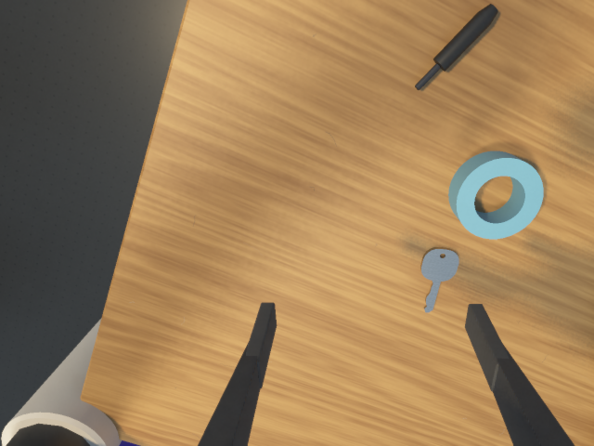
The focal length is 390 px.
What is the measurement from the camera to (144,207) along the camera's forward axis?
0.928 ft

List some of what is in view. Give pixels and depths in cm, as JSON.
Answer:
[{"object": "plug", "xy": [460, 42], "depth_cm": 21.3}, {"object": "key", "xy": [437, 270], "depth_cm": 27.9}]

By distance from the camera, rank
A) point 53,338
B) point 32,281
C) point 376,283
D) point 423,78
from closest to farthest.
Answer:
point 423,78 → point 376,283 → point 32,281 → point 53,338

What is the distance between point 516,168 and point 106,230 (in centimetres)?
112.1

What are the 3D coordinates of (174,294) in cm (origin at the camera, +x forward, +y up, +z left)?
(30.9, -5.4, 9.2)

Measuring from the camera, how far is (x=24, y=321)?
1.287m

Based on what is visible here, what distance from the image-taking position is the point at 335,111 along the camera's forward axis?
245 mm

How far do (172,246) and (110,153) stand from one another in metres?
0.865

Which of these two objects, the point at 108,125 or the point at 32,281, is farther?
the point at 32,281

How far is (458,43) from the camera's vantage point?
21.4cm

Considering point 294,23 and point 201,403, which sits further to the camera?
point 201,403

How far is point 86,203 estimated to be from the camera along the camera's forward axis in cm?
111.0

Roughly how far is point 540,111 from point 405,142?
3.39 inches

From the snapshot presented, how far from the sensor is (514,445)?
0.338 feet

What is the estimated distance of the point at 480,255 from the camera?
0.274 metres

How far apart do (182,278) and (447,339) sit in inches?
8.38

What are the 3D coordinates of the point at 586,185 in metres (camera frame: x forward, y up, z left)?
(0.247, 0.025, -0.195)

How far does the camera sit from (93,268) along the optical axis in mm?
1190
